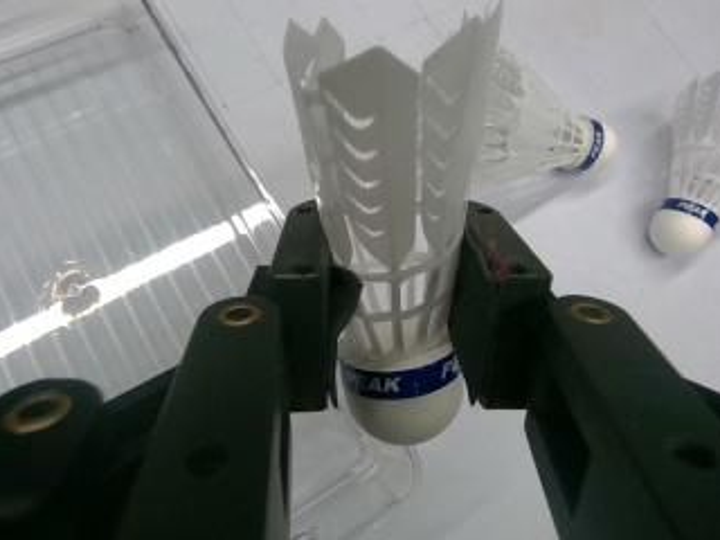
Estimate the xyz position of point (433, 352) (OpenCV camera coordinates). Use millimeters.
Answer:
(14, 15, 91)

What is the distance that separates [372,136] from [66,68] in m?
0.226

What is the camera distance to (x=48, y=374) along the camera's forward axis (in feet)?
0.646

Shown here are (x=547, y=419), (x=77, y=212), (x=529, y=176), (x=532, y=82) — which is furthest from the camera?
(x=529, y=176)

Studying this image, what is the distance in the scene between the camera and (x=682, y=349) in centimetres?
22.9

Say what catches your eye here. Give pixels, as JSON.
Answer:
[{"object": "clear ribbed plastic tray", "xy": [55, 203]}, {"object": "blue band", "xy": [399, 381]}]

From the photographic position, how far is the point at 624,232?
0.795 ft

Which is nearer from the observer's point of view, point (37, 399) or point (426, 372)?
point (37, 399)

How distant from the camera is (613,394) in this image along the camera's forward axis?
60 millimetres

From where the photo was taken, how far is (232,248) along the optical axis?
0.219 m

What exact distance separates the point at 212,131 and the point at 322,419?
0.143 meters

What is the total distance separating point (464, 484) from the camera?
20.3cm

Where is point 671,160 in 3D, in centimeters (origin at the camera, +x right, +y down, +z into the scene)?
(15.3, -5.4, 23.7)

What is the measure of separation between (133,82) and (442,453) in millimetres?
224

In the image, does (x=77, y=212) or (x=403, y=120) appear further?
(x=77, y=212)

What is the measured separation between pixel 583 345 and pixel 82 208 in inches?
8.57

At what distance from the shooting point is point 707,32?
28.2cm

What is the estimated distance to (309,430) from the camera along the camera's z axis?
0.202 m
